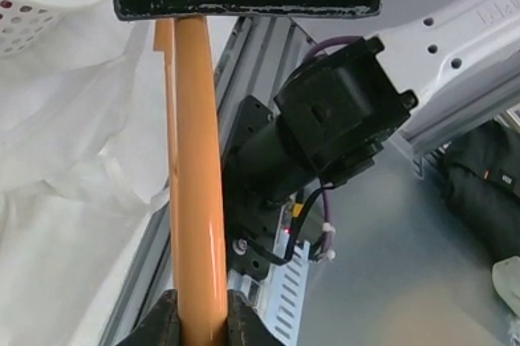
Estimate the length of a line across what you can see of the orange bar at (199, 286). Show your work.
True size ~ 1.1 cm
Endpoints: (176, 287), (225, 285)
Size in the image = sqrt((225 - 176)**2 + (287 - 285)**2) = 49 px
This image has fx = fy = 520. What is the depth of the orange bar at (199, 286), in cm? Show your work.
Depth = focal length * true size / size in the image = 520 * 1.1 / 49 = 11.7 cm
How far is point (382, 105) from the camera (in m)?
0.357
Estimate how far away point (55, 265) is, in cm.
32.1
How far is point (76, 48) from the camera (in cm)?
41.0
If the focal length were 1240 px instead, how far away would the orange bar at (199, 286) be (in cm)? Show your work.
Depth = focal length * true size / size in the image = 1240 * 1.1 / 49 = 27.8 cm
